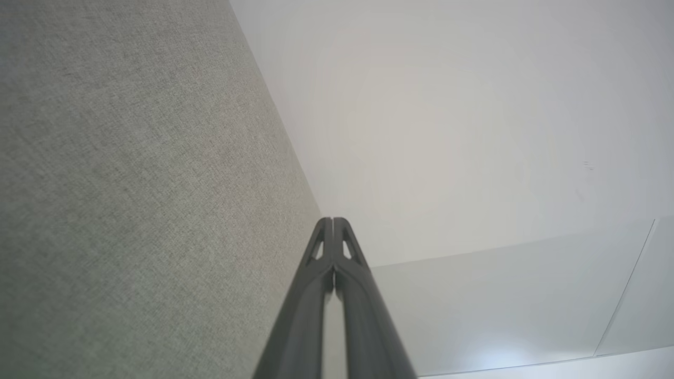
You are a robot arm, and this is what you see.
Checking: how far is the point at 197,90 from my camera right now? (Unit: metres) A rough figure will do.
roughly 0.21 metres
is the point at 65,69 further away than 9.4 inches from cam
no
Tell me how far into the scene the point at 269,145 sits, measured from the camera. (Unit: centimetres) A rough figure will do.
roughly 32 centimetres
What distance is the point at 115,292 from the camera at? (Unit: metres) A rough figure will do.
roughly 0.12 metres
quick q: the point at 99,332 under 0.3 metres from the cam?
yes
